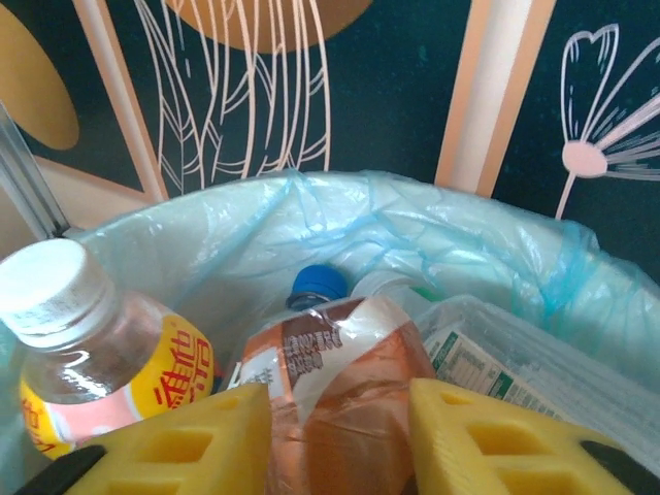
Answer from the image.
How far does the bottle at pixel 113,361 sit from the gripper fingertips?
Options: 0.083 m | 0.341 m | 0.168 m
0.083 m
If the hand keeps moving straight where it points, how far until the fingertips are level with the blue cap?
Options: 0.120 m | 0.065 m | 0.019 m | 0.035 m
0.120 m
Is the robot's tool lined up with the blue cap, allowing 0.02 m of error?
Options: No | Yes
No
